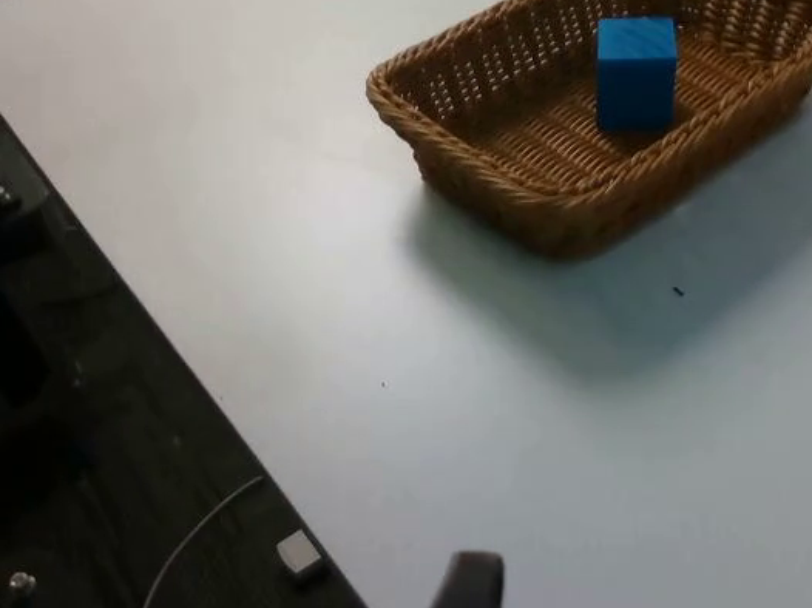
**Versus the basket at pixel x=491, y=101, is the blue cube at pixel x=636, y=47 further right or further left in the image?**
right

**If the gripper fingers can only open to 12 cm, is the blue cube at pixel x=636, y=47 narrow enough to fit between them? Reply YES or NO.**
YES

